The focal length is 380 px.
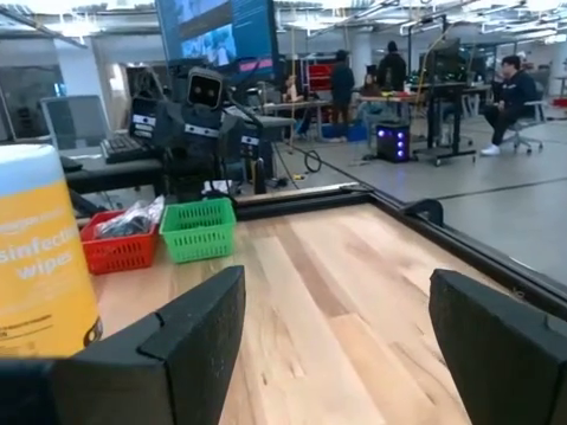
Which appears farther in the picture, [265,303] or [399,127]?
[399,127]

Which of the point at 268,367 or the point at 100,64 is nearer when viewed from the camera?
the point at 268,367

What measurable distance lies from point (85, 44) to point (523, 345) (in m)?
5.09

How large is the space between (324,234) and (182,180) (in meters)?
0.28

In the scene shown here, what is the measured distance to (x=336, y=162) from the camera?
16.237 ft

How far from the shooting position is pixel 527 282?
437 mm

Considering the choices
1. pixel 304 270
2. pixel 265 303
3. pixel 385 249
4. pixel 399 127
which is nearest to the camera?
pixel 265 303

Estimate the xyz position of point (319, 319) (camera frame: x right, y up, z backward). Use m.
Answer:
(0.040, -0.120, -0.431)

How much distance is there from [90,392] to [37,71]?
206.52 inches

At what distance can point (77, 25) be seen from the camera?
13.792 ft

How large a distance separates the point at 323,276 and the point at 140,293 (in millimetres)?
248

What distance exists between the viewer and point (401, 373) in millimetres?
340

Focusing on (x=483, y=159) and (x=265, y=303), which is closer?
(x=265, y=303)

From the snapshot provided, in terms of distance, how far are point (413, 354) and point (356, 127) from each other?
5186 millimetres

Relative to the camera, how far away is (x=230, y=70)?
3.826 ft

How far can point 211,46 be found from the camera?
4.009 feet

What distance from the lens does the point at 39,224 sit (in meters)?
0.32

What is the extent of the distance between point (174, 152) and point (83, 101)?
4.05 meters

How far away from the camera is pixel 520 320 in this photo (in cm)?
7.0

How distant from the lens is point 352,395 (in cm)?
32.0

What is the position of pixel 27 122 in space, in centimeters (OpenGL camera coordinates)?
(-284.5, 100.2, -438.7)

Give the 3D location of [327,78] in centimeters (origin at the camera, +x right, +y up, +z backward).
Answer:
(57.4, 173.7, -497.8)

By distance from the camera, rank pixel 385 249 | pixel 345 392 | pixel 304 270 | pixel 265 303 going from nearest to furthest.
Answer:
pixel 345 392
pixel 265 303
pixel 304 270
pixel 385 249
